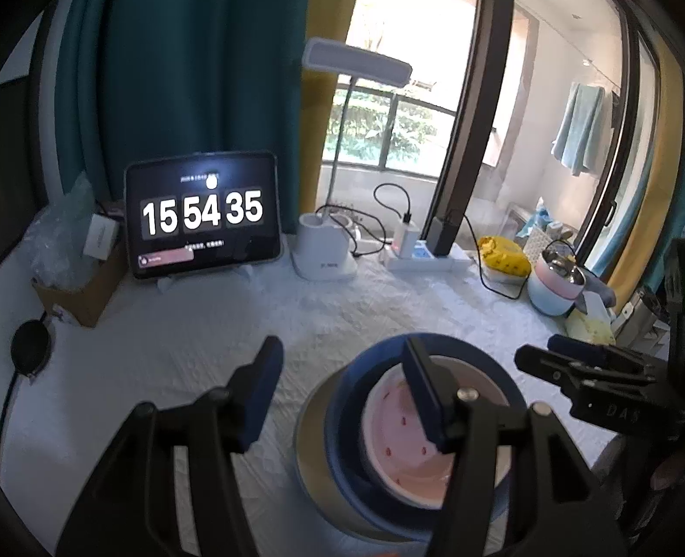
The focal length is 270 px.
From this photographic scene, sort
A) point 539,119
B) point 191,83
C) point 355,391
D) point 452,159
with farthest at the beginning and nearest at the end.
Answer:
point 539,119
point 452,159
point 191,83
point 355,391

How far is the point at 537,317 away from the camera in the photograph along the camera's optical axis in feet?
1.393

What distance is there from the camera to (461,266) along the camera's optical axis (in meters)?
0.507

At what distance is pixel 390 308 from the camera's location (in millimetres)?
396

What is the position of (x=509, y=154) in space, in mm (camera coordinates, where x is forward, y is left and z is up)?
(1831, -1479, 1087)

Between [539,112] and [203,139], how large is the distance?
2.651 metres

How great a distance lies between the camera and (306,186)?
43.6cm

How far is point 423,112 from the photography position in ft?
5.681

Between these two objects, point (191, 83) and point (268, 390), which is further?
point (191, 83)

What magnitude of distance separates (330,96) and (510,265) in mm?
470

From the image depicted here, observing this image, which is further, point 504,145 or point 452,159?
point 504,145

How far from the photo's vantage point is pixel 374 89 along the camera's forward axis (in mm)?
1581

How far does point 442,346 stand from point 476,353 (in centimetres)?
3.5

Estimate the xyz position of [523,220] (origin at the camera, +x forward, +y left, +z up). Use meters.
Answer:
(1.959, -1.630, 0.518)

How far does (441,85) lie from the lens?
160.1 cm

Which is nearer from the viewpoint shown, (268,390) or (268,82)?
(268,390)

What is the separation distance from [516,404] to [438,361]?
84 millimetres

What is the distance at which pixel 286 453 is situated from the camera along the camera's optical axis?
0.679ft

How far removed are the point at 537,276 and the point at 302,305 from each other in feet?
1.443

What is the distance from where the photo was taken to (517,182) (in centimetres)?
200.2

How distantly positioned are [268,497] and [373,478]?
11.5 cm

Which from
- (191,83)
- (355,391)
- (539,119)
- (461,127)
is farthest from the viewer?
(539,119)

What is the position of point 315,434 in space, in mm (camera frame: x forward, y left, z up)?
(195, 22, -130)
